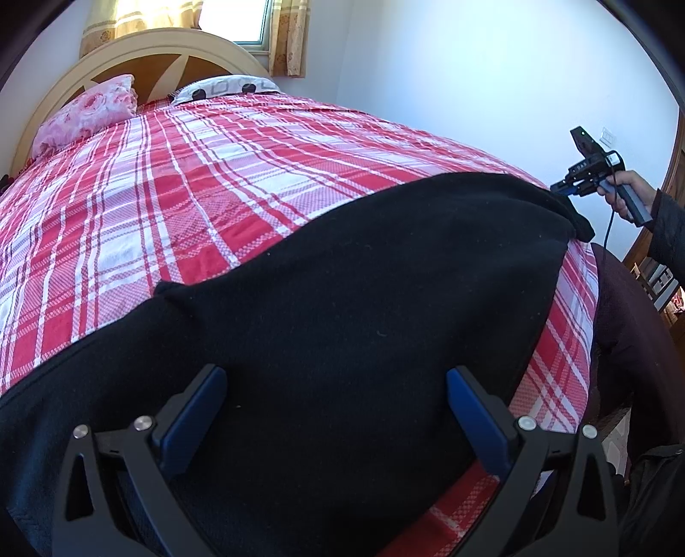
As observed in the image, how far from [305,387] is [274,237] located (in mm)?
108

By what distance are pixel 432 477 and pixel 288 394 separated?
69 mm

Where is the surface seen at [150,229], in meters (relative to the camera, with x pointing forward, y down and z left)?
(0.181, -0.056, 0.158)

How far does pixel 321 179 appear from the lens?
237mm

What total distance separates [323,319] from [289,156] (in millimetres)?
275

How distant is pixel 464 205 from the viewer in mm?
187

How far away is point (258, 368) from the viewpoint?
105mm

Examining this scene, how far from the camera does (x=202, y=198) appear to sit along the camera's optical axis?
0.218m

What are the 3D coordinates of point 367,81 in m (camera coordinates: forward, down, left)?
(1.488, -1.586, -0.244)

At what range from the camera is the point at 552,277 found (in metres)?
0.144

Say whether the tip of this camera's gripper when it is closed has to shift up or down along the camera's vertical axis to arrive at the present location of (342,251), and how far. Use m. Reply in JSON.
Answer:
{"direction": "up", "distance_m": 0.059}

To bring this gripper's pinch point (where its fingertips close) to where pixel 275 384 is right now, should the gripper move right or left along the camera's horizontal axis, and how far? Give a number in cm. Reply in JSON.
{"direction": "left", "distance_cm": 2.4}

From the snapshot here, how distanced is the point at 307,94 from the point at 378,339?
2.107 m

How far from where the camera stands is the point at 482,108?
1.038m

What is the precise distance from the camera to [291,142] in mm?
362

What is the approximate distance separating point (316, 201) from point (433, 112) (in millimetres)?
1650

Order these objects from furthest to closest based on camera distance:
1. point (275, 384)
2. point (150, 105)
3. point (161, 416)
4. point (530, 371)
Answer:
1. point (150, 105)
2. point (530, 371)
3. point (275, 384)
4. point (161, 416)

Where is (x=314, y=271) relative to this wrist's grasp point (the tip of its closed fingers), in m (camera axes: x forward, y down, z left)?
(0.009, -0.047, 0.010)

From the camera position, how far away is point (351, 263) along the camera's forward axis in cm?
14.4

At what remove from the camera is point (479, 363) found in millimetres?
111

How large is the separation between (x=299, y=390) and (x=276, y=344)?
2.3 cm

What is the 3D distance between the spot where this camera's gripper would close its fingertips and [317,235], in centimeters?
7.6

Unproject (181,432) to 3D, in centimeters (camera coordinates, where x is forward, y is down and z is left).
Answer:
(6.3, 4.3, 4.7)

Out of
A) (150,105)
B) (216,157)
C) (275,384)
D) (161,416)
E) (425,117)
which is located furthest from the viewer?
(425,117)

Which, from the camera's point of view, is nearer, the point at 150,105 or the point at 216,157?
the point at 216,157

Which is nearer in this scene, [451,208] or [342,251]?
[342,251]

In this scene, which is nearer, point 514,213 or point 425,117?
point 514,213
